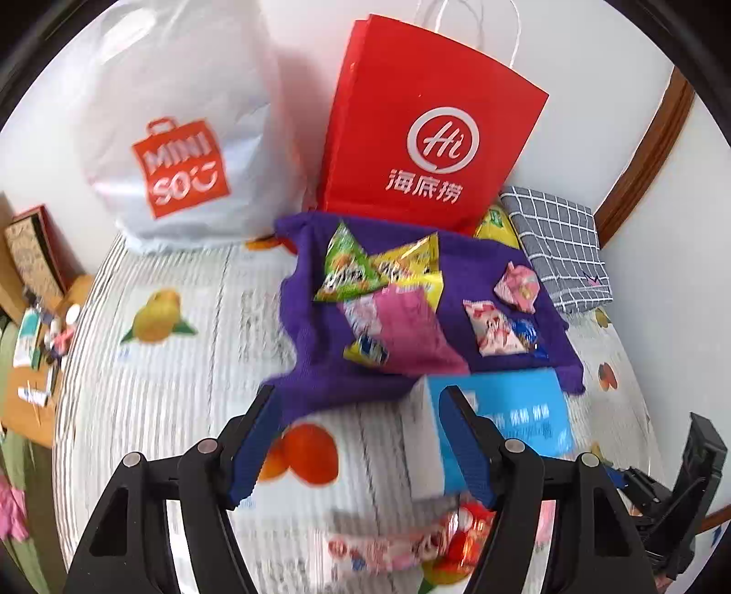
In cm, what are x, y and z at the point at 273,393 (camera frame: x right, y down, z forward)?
(-3.3, 2.9, 10.1)

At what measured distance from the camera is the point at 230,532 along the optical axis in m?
0.04

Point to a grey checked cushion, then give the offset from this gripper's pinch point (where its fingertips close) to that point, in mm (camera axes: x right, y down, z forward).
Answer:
(558, 247), offset (366, -164, 285)

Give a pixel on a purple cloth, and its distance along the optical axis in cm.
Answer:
(315, 361), 20.5 cm

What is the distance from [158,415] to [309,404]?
5.13 inches

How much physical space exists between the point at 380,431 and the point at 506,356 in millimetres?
164

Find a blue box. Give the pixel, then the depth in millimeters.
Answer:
(512, 411), 188 millimeters

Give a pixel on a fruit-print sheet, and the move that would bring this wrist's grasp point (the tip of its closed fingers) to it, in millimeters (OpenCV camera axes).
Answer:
(174, 366), offset (-163, 8, 73)

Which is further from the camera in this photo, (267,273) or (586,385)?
(586,385)

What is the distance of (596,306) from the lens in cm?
41.6

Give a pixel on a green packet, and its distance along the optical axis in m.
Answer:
[345, 270], 0.257 m

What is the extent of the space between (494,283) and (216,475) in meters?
0.39

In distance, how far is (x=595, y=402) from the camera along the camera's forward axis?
0.955 ft

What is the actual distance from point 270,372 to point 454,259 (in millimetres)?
281

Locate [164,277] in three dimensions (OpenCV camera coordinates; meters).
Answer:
(-0.215, -0.044, 0.251)

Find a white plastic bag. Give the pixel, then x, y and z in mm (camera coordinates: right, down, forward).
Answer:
(178, 137), at (-156, -154, 166)

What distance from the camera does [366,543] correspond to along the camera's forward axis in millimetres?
146

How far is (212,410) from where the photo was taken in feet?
0.64

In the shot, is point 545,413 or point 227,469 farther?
point 545,413

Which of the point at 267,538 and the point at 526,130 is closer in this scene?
the point at 267,538

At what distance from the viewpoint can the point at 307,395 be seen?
0.629ft

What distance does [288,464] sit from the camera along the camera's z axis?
18.6 centimetres

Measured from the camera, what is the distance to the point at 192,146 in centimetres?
18.0
